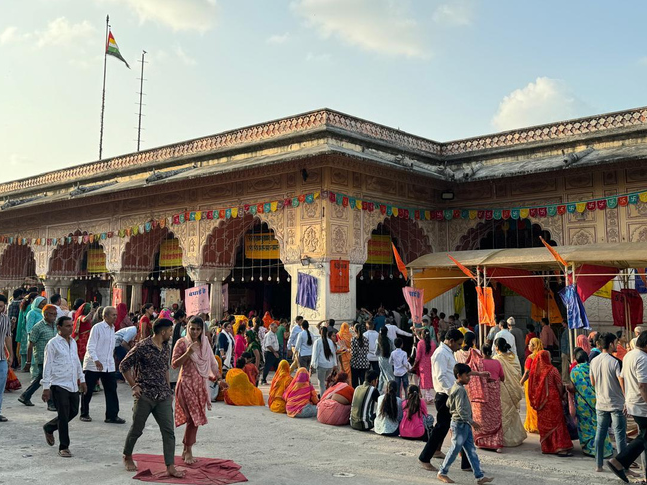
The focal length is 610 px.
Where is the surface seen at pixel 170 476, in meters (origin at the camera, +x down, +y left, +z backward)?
(1.93, 1.26, -5.06)

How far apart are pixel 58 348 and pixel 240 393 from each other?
3.63 metres

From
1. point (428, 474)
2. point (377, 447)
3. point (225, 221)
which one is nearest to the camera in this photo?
point (428, 474)

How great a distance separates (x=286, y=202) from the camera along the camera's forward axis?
1348 cm

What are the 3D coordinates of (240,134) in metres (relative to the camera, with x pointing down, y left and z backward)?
(-2.69, 2.06, -15.18)

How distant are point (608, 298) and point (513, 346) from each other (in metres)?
4.43

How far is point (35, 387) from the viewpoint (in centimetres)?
811

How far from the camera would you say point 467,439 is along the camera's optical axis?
5.20 metres

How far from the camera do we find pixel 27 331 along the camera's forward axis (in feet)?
32.1

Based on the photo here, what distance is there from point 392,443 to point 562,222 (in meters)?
8.33

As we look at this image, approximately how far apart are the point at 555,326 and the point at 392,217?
4.56m

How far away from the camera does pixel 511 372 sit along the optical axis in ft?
22.7

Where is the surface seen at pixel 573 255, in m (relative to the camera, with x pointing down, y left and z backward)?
(0.20, -3.94, -9.48)

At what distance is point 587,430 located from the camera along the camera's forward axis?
6171mm

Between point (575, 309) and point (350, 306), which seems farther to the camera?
point (350, 306)

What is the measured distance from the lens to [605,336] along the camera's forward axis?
5.66 metres

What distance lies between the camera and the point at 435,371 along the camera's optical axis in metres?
5.88

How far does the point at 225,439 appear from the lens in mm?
6744

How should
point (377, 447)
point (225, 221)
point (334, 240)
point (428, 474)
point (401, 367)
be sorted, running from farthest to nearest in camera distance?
point (225, 221) → point (334, 240) → point (401, 367) → point (377, 447) → point (428, 474)

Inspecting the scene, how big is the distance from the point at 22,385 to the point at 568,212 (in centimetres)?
1109

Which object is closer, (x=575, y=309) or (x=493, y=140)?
(x=575, y=309)

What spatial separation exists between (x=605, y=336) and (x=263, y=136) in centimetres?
1041

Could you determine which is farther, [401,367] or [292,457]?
[401,367]
